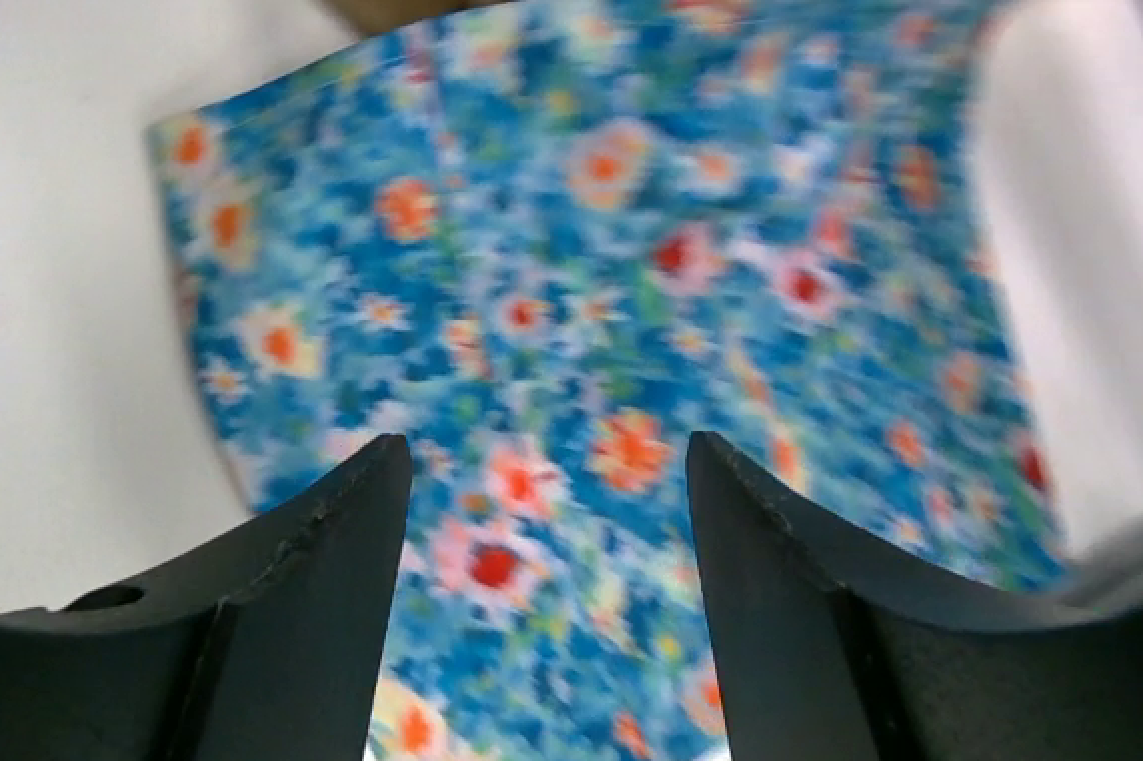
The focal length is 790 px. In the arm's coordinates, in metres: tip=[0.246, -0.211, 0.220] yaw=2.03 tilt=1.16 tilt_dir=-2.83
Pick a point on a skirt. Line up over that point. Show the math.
Skirt: at (610, 272)
Spot straight below the gripper: (392, 500)
Gap right in the image ≈ 0.091 m
Gap up in the image ≈ 0.103 m
Image right, in the arm's axes = (cos(yaw), sin(yaw)) = (cos(2.03), sin(2.03)) = (-0.443, 0.896)
Image up, in the arm's axes = (-sin(yaw), cos(yaw)) = (-0.896, -0.443)
Move = gap right × image right + gap up × image up = 0.091 × (-0.443, 0.896) + 0.103 × (-0.896, -0.443) = (-0.133, 0.036) m
New position = tip + move = (0.246, -0.211) + (-0.133, 0.036) = (0.113, -0.175) m
Length of the move = √((-0.133)² + 0.036²) = 0.138 m
Already lined up (within 0.02 m)? 0.138 ≥ 0.02, so no
